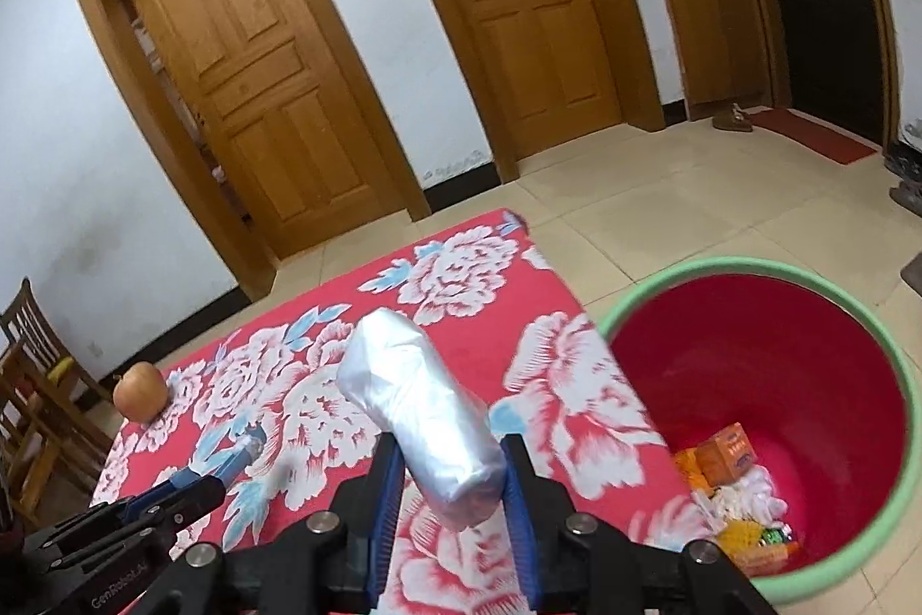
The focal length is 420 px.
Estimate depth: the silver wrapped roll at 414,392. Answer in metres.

Its depth is about 0.116 m.

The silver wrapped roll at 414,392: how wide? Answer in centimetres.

Roughly 2.4 cm.

